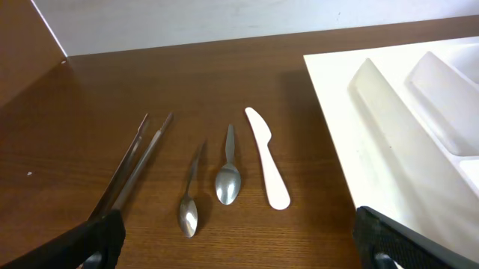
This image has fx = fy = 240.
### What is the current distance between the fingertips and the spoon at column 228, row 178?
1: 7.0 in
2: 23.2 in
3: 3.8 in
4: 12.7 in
1: 7.0 in

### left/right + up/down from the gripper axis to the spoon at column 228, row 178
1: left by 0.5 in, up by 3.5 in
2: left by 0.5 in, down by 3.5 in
2: left by 0.5 in, down by 3.5 in

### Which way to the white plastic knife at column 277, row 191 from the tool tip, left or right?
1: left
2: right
2: right

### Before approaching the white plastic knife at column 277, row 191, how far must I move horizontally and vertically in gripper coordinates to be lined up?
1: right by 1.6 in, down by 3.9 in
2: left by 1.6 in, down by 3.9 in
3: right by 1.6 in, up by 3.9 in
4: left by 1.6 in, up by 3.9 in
1: right by 1.6 in, down by 3.9 in

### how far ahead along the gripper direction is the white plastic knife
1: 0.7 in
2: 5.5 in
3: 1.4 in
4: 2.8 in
2: 5.5 in

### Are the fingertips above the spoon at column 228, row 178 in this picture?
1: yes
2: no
2: no

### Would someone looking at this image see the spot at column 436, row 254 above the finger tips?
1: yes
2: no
2: no

